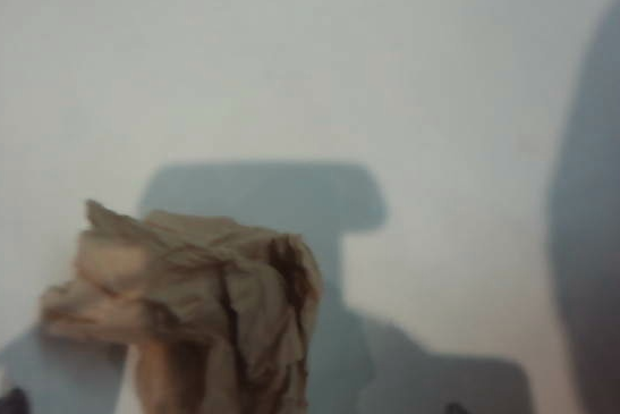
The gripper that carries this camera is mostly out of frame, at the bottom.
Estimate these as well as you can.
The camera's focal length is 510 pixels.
How much does the wrist need to advance for the fingertips to be even with the paper wad at (212, 296)? -> Roughly 3.7 centimetres.
Lateral shift needed to align the end effector with the paper wad at (212, 296)? -> 1.0 centimetres to the left.
